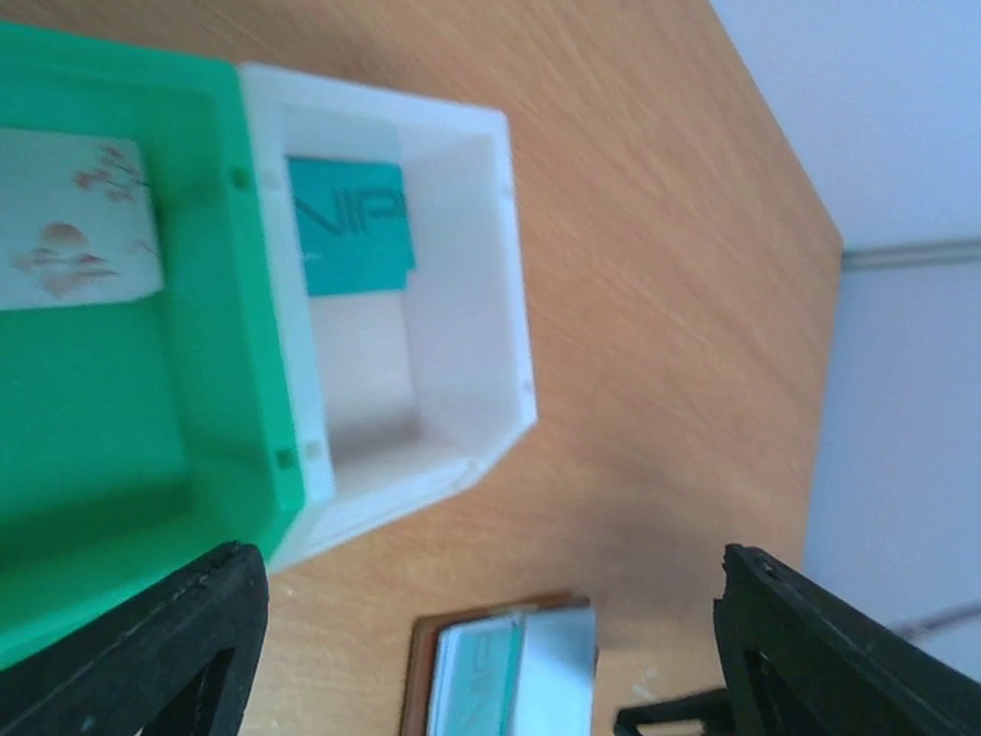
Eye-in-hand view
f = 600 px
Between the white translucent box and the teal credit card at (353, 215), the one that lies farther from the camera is the white translucent box.
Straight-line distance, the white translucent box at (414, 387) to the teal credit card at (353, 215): 96 millimeters.
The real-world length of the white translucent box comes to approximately 183 millimeters.
